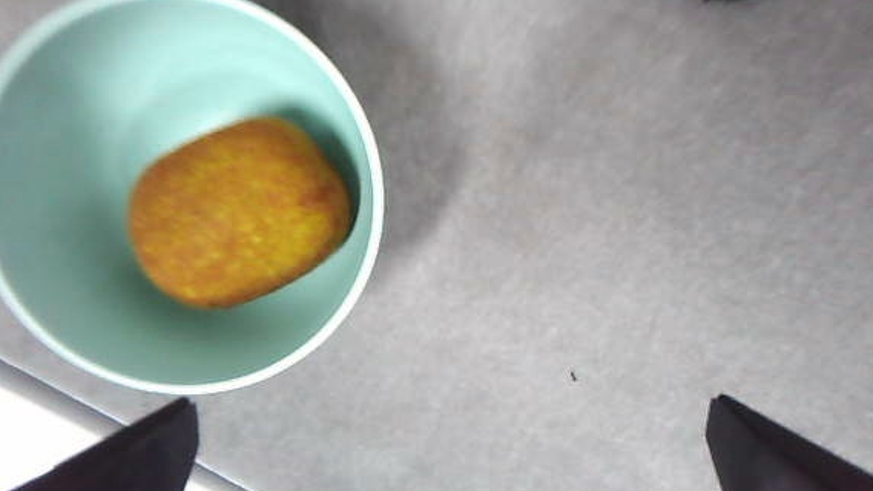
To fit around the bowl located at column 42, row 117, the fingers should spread 12 centimetres.
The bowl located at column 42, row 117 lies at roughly 22 centimetres from the camera.
